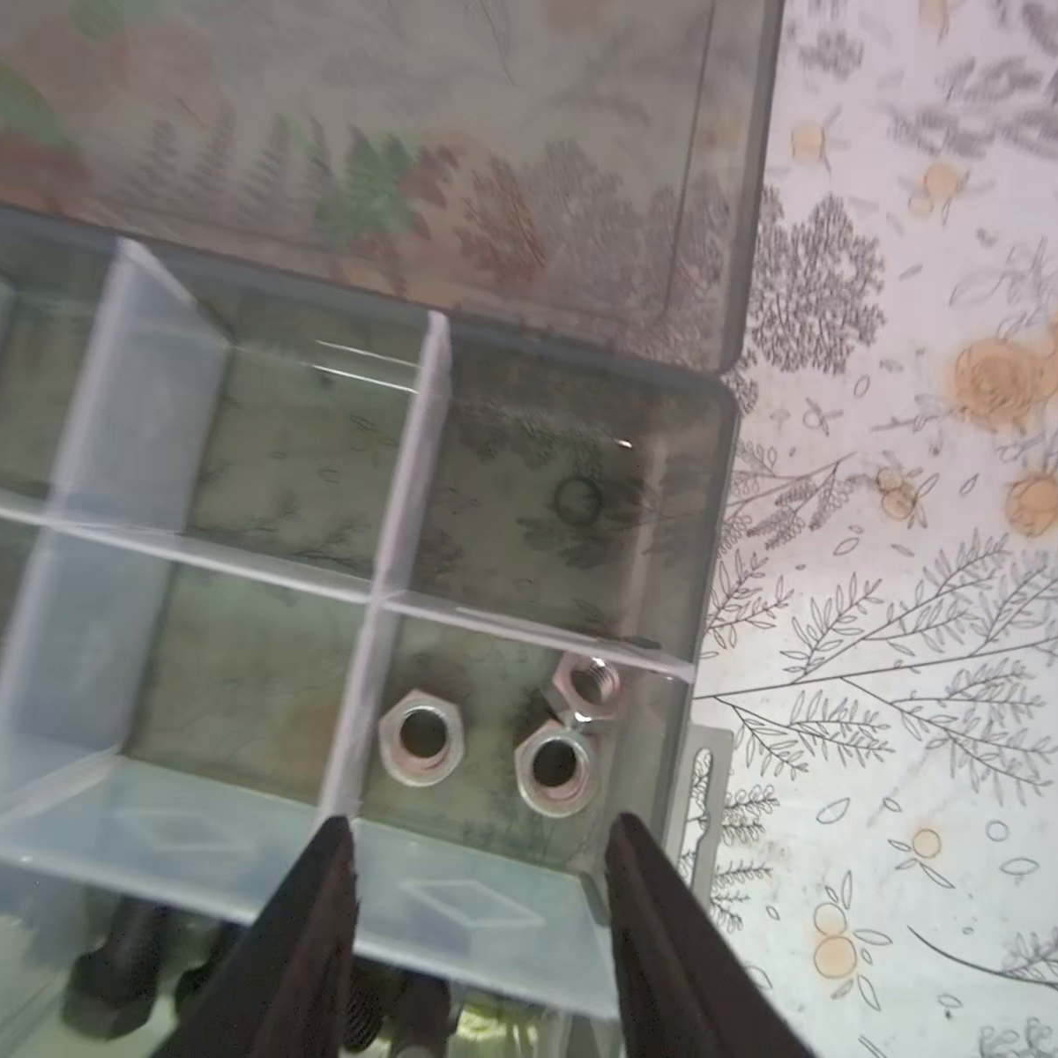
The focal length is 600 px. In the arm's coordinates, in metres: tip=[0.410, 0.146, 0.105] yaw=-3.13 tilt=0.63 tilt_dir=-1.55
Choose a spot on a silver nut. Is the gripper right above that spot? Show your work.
Silver nut: at (423, 740)
Going straight down, the gripper lands at: (476, 741)
Error right in the picture ≈ -0.016 m
Error up in the picture ≈ 0.001 m
Picture right, in the arm's axes = (cos(yaw), sin(yaw)) = (cos(-3.13), sin(-3.13)) = (-1.000, -0.012)
Picture up, in the arm's axes = (-sin(yaw), cos(yaw)) = (0.012, -1.000)
Move = error right × picture right + error up × picture up = -0.016 × (-1.000, -0.012) + 0.001 × (0.012, -1.000) = (0.016, -0.001) m
Target = tip + move = (0.410, 0.146) + (0.016, -0.001) = (0.426, 0.145) m
Length of the move = √(0.016² + (-0.001)²) = 0.016 m
Lined up (within 0.02 m)? 0.016 < 0.02, so yes
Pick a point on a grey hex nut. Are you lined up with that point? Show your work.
Grey hex nut: at (582, 692)
Going straight down, the gripper lands at: (476, 741)
Error right in the picture ≈ 0.031 m
Error up in the picture ≈ 0.015 m
Picture right, in the arm's axes = (cos(yaw), sin(yaw)) = (cos(-3.13), sin(-3.13)) = (-1.000, -0.012)
Picture up, in the arm's axes = (-sin(yaw), cos(yaw)) = (0.012, -1.000)
Move = error right × picture right + error up × picture up = 0.031 × (-1.000, -0.012) + 0.015 × (0.012, -1.000) = (-0.031, -0.015) m
Target = tip + move = (0.410, 0.146) + (-0.031, -0.015) = (0.379, 0.131) m
Length of the move = √((-0.031)² + (-0.015)²) = 0.034 m
Lined up (within 0.02 m)? 0.034 ≥ 0.02, so no
